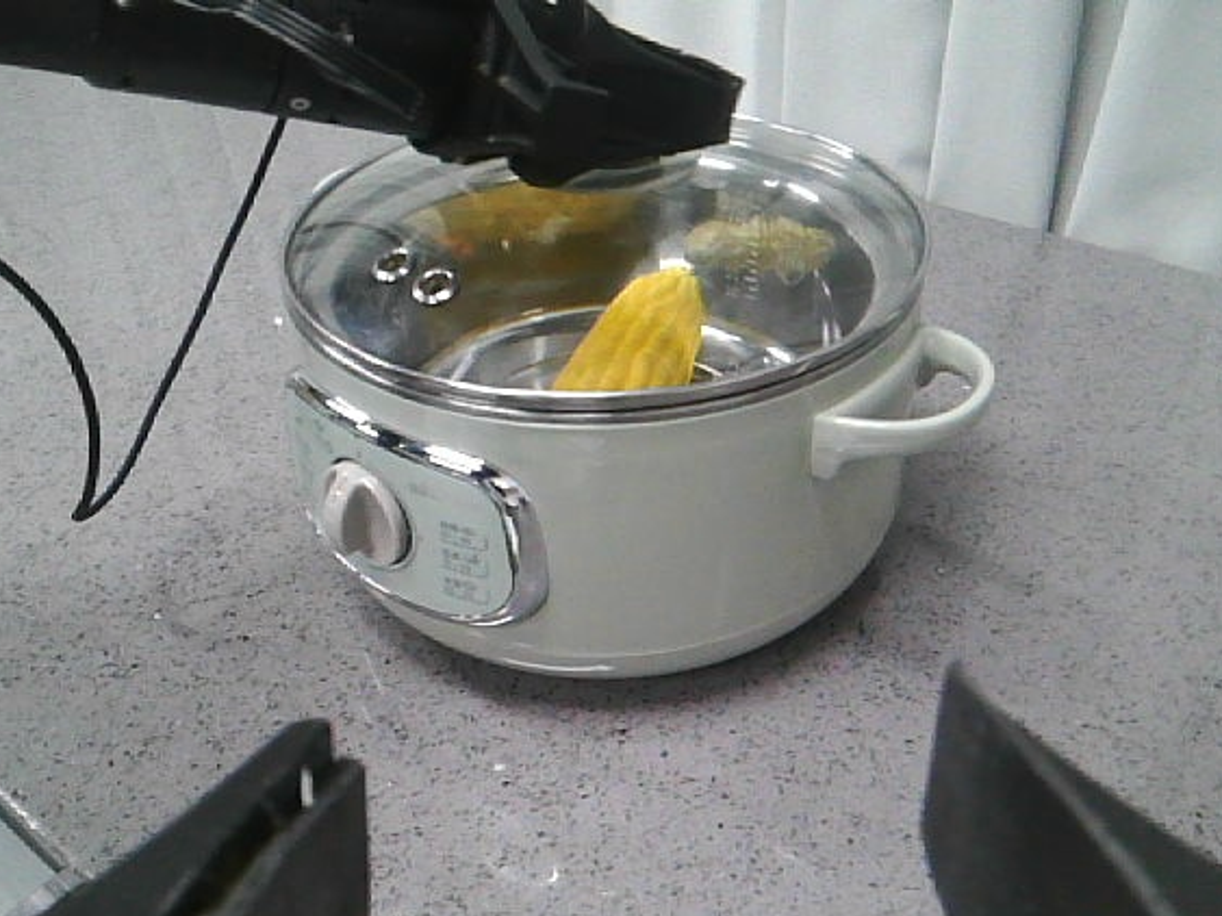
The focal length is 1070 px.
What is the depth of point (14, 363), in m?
0.603
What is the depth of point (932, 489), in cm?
50.1
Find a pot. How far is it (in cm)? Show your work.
Location: (604, 532)
Edges: (292, 431), (990, 372)
Span in the image = sqrt((990 - 292)^2 + (431 - 372)^2) = 700 px
Real span ≈ 24.1 cm
Depth = focal length * real span / span in the image = 1070 * 24.1 / 700 = 36.8 cm
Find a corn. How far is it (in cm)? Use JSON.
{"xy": [641, 341], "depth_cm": 43.8}
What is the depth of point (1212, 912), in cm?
7.3
